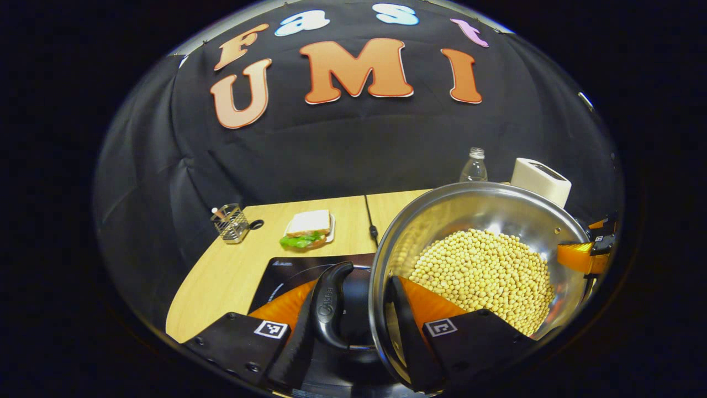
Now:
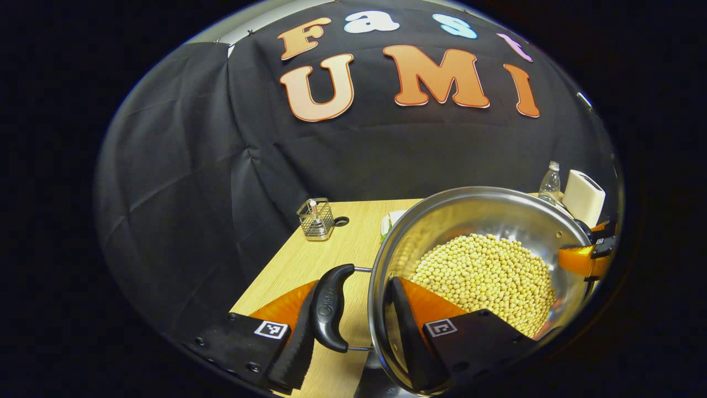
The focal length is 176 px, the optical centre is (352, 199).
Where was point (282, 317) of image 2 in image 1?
on the gripper
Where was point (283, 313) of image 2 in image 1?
on the gripper
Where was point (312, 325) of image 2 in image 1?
on the gripper
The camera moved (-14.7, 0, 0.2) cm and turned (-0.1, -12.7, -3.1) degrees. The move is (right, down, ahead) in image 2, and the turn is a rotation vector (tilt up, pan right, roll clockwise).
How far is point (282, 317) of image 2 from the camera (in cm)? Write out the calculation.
Same point in image 1: it moves with the camera, so can't triangulate
Depth ≈ 7.3 cm
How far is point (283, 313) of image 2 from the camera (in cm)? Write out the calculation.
Same point in image 1: it moves with the camera, so can't triangulate
Depth ≈ 7.8 cm
